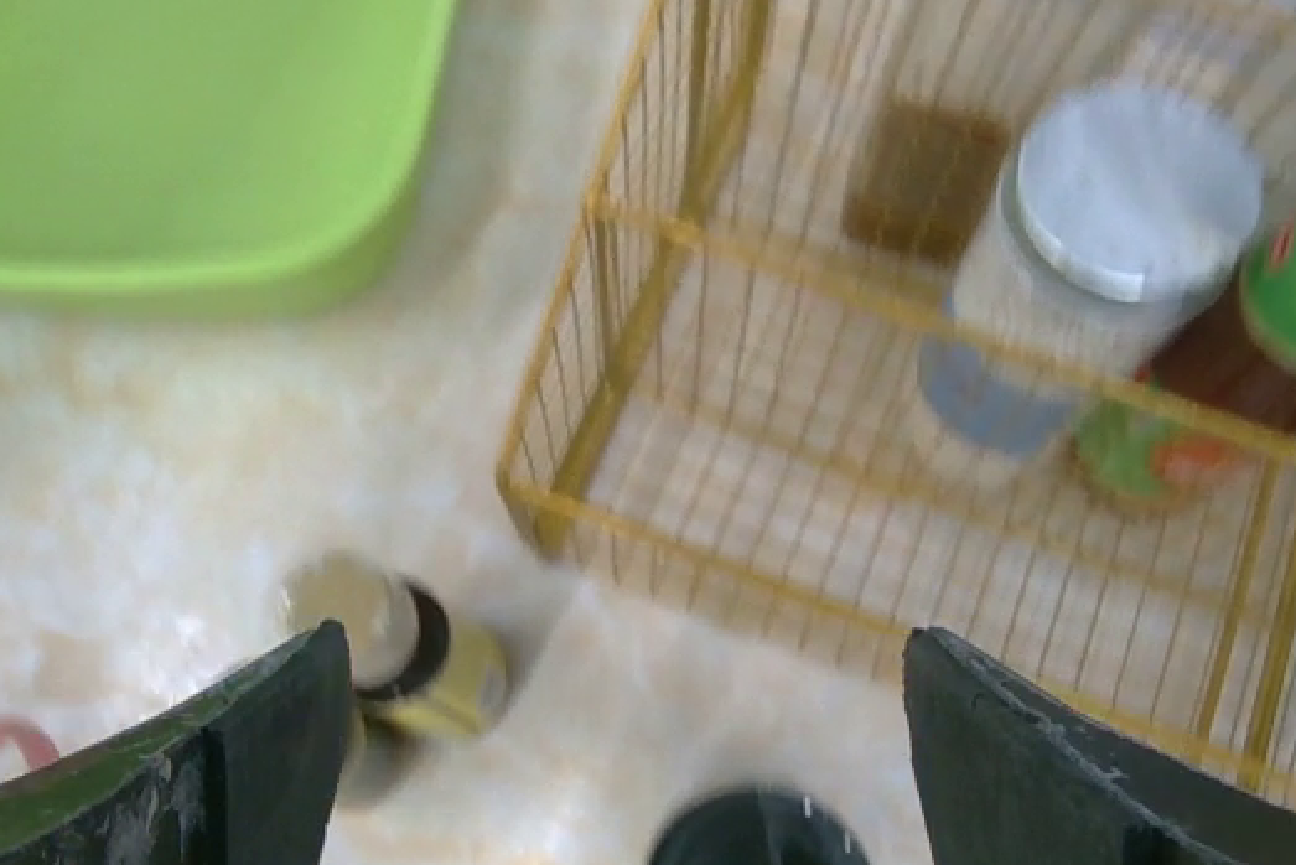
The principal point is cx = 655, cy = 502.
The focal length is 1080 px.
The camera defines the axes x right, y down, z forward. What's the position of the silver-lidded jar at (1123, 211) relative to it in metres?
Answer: (0.108, -0.067, 0.246)
